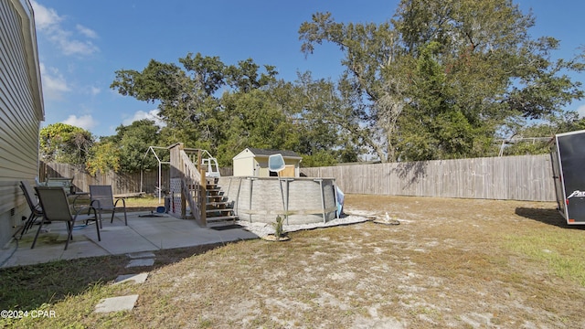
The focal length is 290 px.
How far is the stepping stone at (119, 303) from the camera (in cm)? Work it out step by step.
Endpoints: (94, 307), (136, 301)
Physical span ≈ 36.7 cm
Apparent span = sqrt((136 - 94)^2 + (307 - 301)^2) = 42 px
Distance from the camera = focal length * physical span / apparent span = 290 * 36.7 / 42 = 253.4 cm
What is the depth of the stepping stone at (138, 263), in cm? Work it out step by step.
Endpoints: (127, 264), (154, 262)
Physical span ≈ 34.9 cm
Apparent span = sqrt((154 - 127)^2 + (264 - 262)^2) = 27 px
Distance from the camera = focal length * physical span / apparent span = 290 * 34.9 / 27 = 374.9 cm
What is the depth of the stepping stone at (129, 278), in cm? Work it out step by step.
Endpoints: (114, 281), (148, 277)
Physical span ≈ 36.7 cm
Apparent span = sqrt((148 - 114)^2 + (281 - 277)^2) = 34 px
Distance from the camera = focal length * physical span / apparent span = 290 * 36.7 / 34 = 313.0 cm
